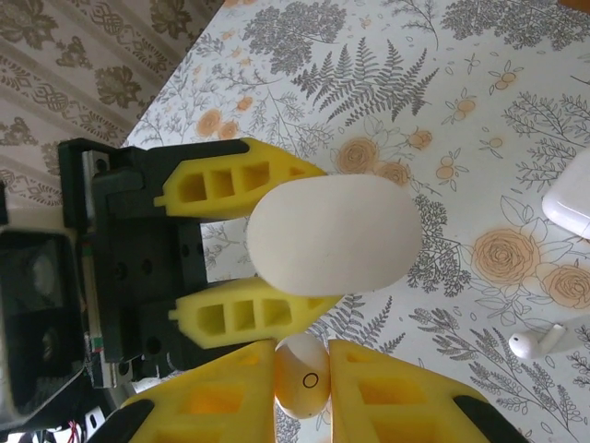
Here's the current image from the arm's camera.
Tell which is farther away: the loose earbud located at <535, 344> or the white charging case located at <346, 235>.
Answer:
The loose earbud
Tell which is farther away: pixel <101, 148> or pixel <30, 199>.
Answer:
Pixel <30, 199>
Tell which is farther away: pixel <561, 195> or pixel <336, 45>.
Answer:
Pixel <336, 45>
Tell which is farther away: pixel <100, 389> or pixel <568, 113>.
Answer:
Pixel <100, 389>
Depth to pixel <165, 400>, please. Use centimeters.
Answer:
~6 cm
